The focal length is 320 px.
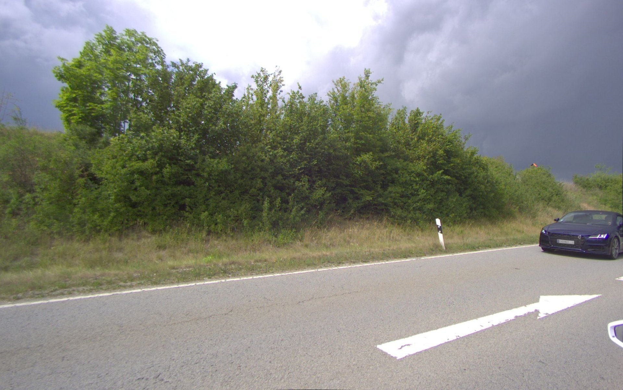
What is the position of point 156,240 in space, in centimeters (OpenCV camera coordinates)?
(-435, 113, 883)

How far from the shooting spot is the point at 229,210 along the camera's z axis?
10.7 meters

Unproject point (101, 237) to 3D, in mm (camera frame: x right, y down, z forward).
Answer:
(-5486, 988, 8241)

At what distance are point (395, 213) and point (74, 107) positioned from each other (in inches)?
518

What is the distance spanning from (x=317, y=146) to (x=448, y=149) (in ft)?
26.1

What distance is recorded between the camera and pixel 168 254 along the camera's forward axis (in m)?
8.42

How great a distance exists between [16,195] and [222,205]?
5223mm

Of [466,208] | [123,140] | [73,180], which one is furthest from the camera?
[466,208]

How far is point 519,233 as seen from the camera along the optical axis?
15.4m

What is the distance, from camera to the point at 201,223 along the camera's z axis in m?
9.91

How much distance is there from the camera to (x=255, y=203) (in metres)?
11.3

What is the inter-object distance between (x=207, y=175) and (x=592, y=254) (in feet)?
40.0

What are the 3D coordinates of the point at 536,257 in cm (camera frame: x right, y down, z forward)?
(620, 161, 888)

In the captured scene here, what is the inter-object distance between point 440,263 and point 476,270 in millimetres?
937

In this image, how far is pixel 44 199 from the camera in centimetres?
811

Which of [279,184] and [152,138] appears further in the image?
[279,184]

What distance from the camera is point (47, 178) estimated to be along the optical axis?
8.85 metres

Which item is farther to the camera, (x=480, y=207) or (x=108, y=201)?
(x=480, y=207)

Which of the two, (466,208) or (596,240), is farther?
(466,208)

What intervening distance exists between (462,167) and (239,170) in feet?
43.0

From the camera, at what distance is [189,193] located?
10123 mm

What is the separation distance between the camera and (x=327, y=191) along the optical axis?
40.4 feet

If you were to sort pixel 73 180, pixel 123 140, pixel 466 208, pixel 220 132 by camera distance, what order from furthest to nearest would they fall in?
1. pixel 466 208
2. pixel 123 140
3. pixel 220 132
4. pixel 73 180
